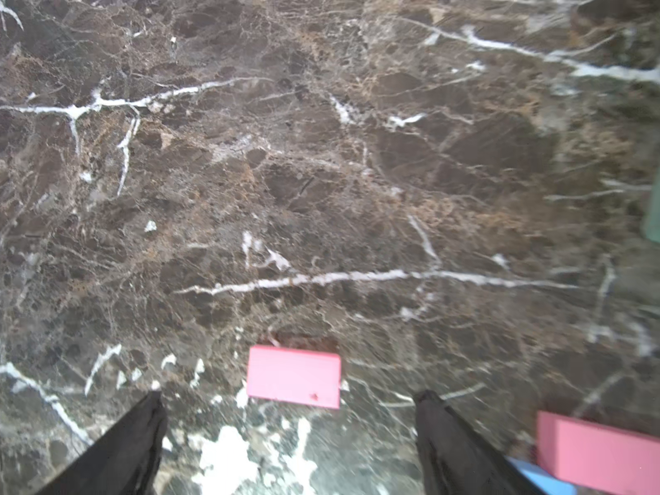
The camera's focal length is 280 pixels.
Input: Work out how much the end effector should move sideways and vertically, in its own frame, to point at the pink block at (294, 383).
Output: right by 0.2cm, down by 6.4cm
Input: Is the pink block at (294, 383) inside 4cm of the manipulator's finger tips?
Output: no
